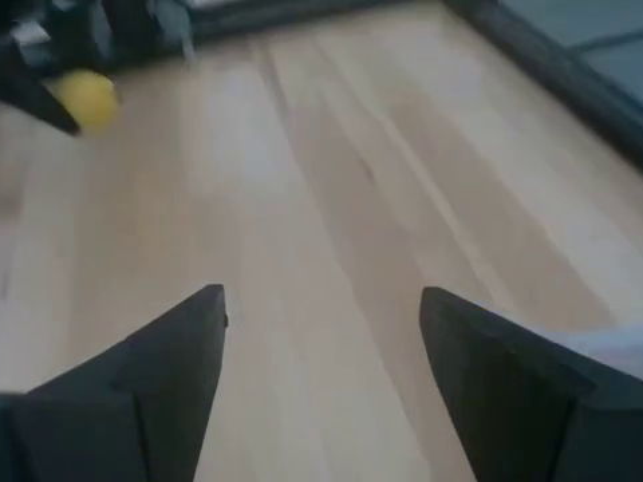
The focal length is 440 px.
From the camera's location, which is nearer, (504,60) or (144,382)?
(144,382)

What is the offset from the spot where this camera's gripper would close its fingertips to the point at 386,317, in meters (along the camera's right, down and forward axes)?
(0.037, 0.029, 0.161)

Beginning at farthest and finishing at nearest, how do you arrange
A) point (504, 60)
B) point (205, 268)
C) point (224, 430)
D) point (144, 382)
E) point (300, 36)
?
point (300, 36), point (504, 60), point (205, 268), point (224, 430), point (144, 382)

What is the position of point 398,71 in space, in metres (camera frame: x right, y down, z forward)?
(0.075, -0.168, 0.435)

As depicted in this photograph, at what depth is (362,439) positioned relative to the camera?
22.7 centimetres

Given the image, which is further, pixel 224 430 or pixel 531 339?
pixel 224 430

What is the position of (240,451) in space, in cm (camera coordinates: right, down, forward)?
(-4.3, 11.1, 22.4)

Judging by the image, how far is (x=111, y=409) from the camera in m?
0.05

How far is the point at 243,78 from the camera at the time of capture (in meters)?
0.44

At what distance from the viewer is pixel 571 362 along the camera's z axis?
2.78 inches

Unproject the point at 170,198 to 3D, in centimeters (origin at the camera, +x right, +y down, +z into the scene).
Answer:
(-12.1, -3.4, 33.9)

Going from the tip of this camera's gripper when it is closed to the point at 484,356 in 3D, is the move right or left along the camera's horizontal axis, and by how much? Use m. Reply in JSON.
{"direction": "right", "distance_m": 0.028}

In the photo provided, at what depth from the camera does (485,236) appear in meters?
0.31

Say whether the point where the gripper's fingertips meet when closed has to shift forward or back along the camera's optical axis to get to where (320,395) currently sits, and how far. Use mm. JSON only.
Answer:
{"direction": "forward", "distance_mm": 132}

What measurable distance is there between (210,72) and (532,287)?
365mm

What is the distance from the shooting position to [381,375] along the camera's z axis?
24.8cm

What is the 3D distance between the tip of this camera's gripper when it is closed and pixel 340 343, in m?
0.16

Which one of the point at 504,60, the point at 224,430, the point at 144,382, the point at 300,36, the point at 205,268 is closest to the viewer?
the point at 144,382

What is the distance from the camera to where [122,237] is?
0.32 metres

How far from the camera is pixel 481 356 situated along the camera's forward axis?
0.278ft

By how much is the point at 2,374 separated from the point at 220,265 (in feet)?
0.49

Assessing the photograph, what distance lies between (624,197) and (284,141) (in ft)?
0.85

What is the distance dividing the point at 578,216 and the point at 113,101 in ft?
1.19

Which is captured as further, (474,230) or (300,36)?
(300,36)

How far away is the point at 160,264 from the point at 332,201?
0.14m

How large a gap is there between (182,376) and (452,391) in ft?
0.19

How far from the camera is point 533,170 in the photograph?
1.128 feet
